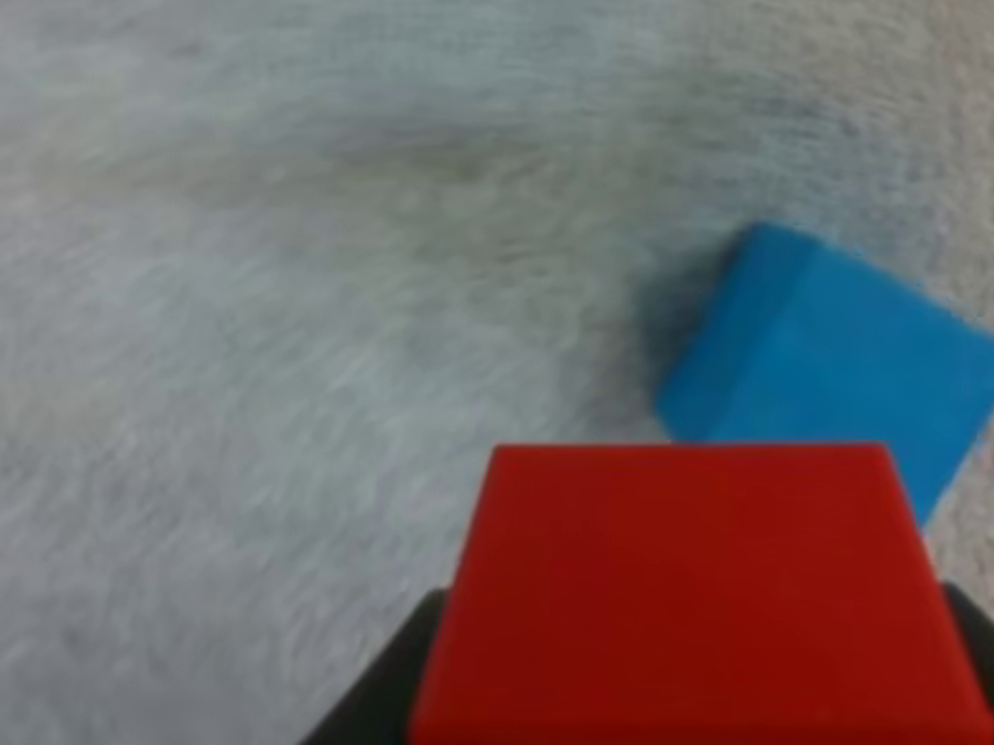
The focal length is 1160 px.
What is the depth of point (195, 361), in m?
0.209
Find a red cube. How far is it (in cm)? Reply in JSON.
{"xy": [704, 591], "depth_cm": 8.8}
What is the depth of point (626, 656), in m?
0.081
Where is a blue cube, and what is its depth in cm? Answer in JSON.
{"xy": [838, 365], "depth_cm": 18.4}
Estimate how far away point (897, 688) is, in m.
0.078
